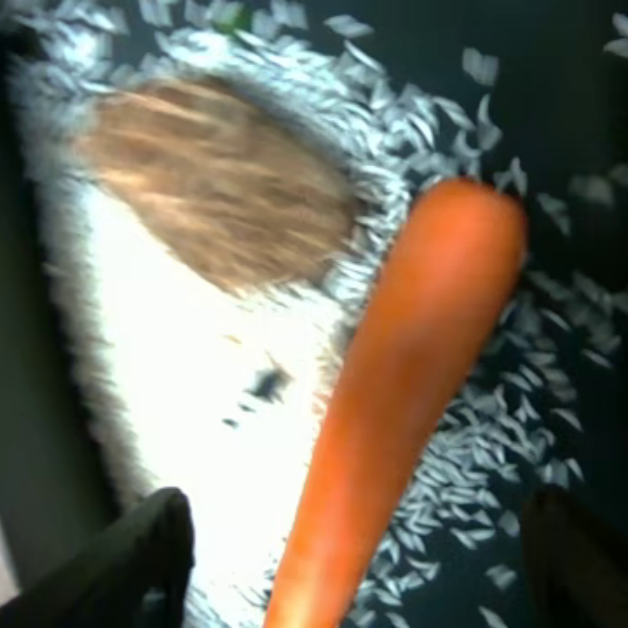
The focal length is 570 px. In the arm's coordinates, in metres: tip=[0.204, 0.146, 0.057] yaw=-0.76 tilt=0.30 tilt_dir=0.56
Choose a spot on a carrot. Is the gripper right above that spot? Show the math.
Carrot: at (356, 505)
Spot straight below the gripper: (341, 432)
Error right in the picture ≈ 0.003 m
Error up in the picture ≈ -0.019 m
Picture right, in the arm's axes = (cos(yaw), sin(yaw)) = (cos(-0.76), sin(-0.76)) = (0.725, -0.689)
Picture up, in the arm's axes = (-sin(yaw), cos(yaw)) = (0.689, 0.725)
Move = error right × picture right + error up × picture up = 0.003 × (0.725, -0.689) + (-0.019) × (0.689, 0.725) = (-0.011, -0.016) m
Target = tip + move = (0.204, 0.146) + (-0.011, -0.016) = (0.193, 0.130) m
Length of the move = √((-0.011)² + (-0.016)²) = 0.019 m
Lined up (within 0.02 m)? 0.019 < 0.02, so yes
